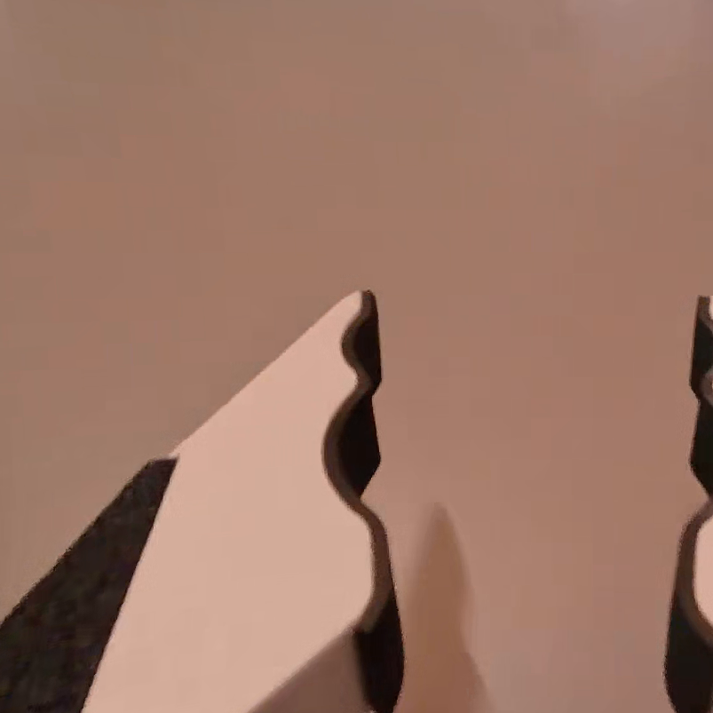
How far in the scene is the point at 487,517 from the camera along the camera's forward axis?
0.638 feet

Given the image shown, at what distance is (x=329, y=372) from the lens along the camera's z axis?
113mm

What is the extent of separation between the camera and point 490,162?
0.932 feet

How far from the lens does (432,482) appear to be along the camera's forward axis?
0.204 meters

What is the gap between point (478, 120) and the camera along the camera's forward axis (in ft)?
0.989

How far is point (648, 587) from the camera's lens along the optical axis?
6.87 inches

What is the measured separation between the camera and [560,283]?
24.1 centimetres

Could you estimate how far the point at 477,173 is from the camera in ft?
0.924
